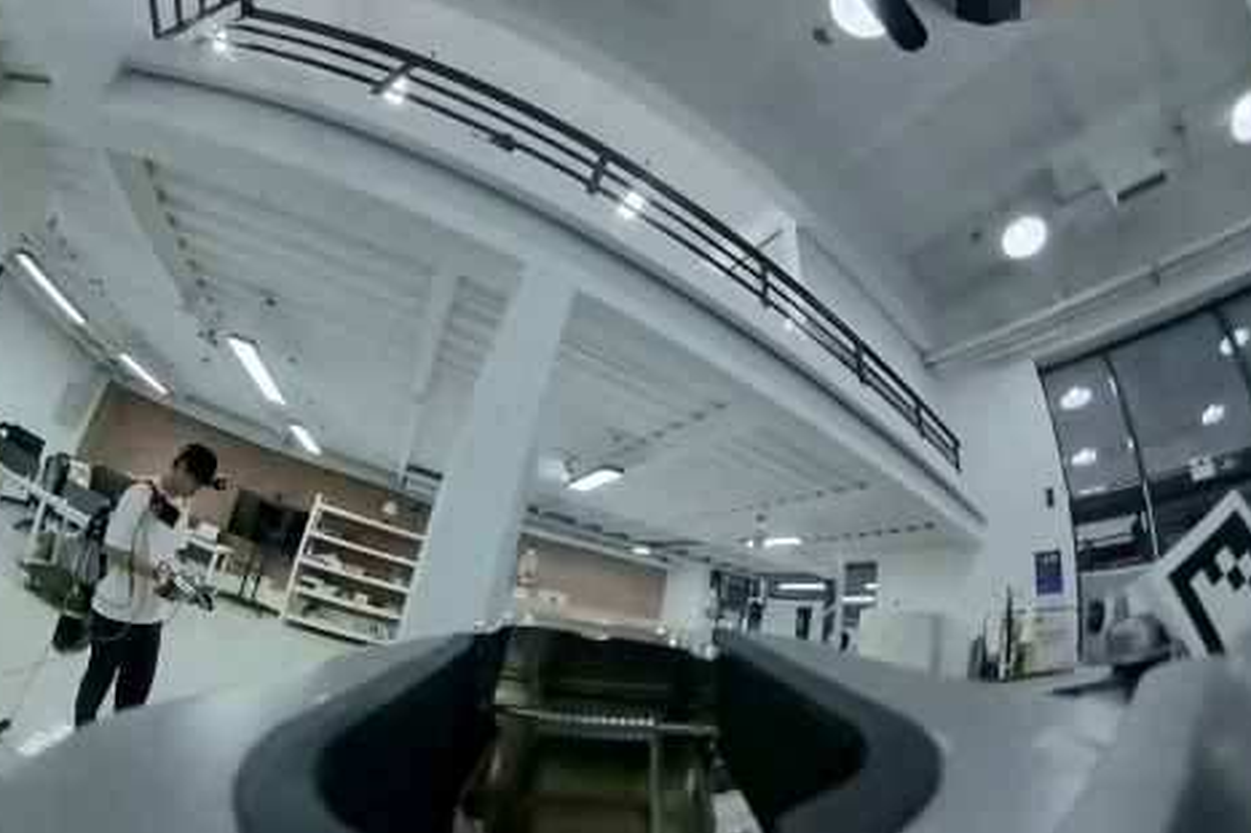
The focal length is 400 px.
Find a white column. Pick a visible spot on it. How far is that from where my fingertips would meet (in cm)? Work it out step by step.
Where the fingertips would meet: pixel (621, 633), depth ≈ 11.0 cm
White column: pixel (494, 448), depth ≈ 120.6 cm
Ahead = object depth - fingertip depth = 120.6 - 11.0 = 109.6 cm
Right of the fingertips ≈ -31.0 cm
Down from the fingertips ≈ -5.0 cm
Total distance = sqrt(ahead^2 + right^2 + down^2) = sqrt(109.6^2 + (-31.0)^2 + (-5.0)^2) = 114.0 cm
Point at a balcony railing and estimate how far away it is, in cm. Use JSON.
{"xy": [550, 137], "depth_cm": 189.0}
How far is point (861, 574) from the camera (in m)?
4.776
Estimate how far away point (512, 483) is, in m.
1.209
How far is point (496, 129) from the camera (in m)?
1.800
